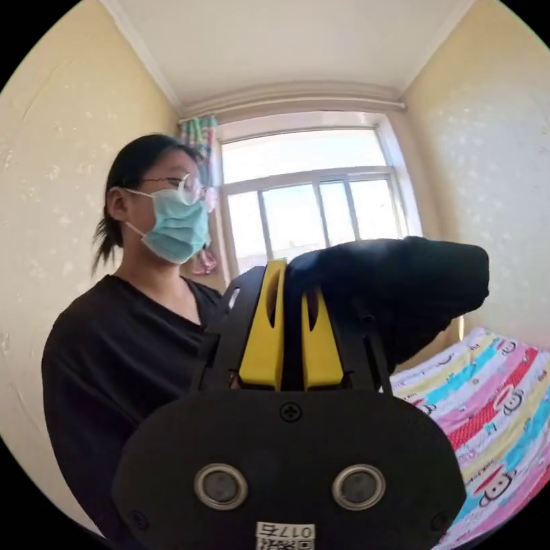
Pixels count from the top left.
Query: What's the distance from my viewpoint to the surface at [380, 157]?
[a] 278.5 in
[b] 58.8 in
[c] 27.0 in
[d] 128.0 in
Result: b
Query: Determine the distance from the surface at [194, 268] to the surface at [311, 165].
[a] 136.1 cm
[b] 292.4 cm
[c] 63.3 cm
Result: a
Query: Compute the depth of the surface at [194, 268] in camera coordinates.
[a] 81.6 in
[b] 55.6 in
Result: b
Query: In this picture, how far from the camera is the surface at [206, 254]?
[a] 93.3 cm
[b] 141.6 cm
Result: b
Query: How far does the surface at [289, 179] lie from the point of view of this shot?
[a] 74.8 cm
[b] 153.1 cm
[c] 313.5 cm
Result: b
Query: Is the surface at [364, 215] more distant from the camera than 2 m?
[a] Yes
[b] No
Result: b
